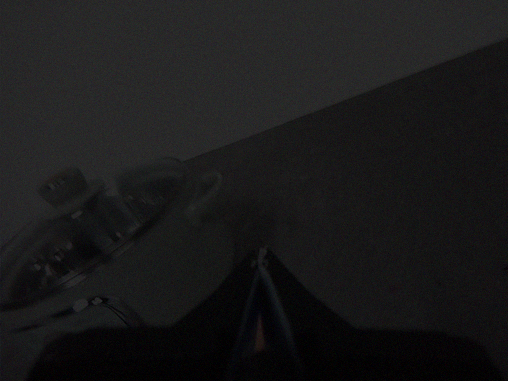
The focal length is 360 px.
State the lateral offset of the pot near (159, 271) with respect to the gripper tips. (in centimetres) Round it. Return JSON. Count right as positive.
{"right_cm": -9}
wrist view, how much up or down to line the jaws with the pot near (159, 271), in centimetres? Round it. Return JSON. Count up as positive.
{"up_cm": -11}
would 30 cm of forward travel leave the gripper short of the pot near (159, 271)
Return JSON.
{"value": false}
